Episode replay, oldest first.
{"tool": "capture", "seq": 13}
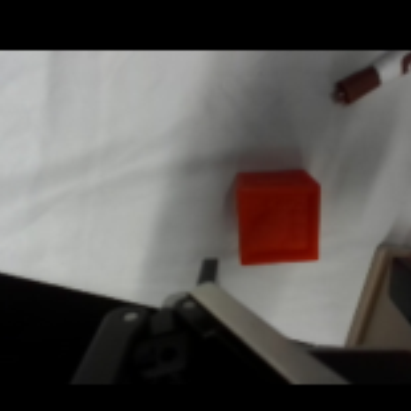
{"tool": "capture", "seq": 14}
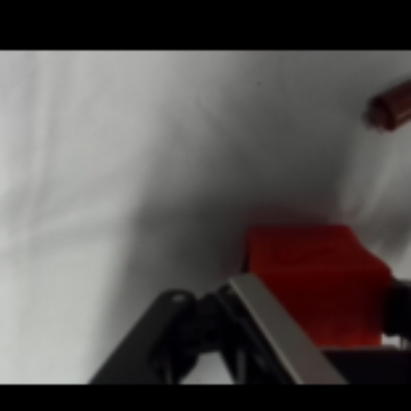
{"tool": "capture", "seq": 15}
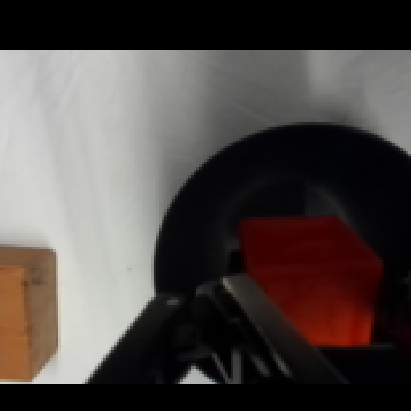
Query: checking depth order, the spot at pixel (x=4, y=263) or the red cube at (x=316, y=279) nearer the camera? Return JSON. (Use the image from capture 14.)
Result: {"value": "red cube at (x=316, y=279)"}
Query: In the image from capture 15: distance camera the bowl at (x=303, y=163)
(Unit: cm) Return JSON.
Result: {"value_cm": 21.8}
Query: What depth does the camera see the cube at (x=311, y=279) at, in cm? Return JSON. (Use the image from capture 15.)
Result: {"value_cm": 11.7}
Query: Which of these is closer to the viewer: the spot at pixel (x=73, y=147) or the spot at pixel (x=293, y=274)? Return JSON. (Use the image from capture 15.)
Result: {"value": "spot at pixel (x=293, y=274)"}
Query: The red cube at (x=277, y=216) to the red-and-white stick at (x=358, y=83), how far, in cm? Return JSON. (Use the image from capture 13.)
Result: {"value_cm": 11.1}
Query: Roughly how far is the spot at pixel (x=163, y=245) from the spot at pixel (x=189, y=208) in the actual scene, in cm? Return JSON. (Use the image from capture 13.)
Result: {"value_cm": 4.1}
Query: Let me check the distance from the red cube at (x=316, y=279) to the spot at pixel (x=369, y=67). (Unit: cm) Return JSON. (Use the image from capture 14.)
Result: {"value_cm": 10.6}
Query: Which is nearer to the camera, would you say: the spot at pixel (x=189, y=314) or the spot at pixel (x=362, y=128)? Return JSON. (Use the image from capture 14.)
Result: {"value": "spot at pixel (x=189, y=314)"}
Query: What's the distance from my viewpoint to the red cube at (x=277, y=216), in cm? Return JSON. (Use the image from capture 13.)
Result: {"value_cm": 21.5}
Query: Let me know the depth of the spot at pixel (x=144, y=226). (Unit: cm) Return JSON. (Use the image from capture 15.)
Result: {"value_cm": 24.4}
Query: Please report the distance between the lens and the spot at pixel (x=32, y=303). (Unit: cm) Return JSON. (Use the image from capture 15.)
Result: {"value_cm": 23.0}
